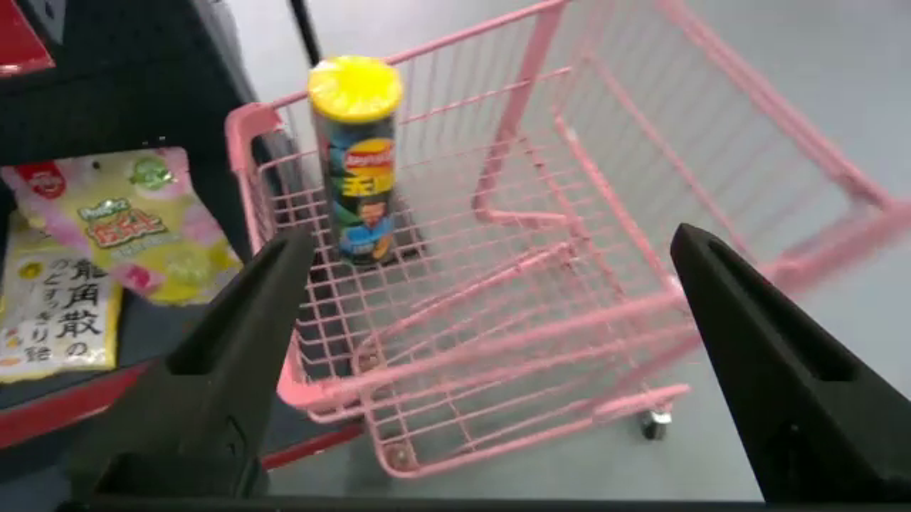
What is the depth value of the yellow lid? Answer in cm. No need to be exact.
35 cm.
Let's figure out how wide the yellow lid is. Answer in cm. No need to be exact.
7 cm.
